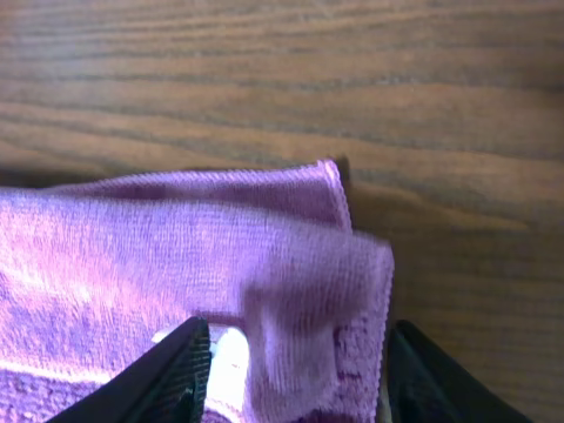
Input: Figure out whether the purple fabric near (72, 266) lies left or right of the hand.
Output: Left
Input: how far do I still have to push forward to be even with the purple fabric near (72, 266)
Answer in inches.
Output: 1.3 inches
